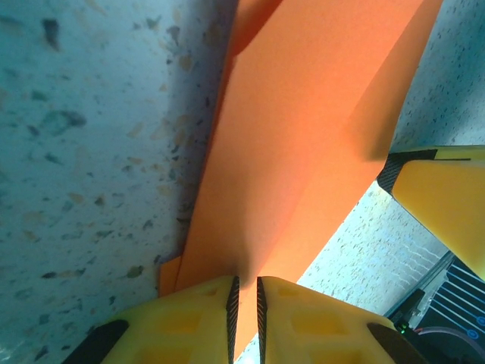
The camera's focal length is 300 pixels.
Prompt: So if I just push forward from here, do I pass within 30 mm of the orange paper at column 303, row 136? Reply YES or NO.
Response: NO

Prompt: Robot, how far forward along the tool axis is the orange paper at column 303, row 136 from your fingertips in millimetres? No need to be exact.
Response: 9 mm

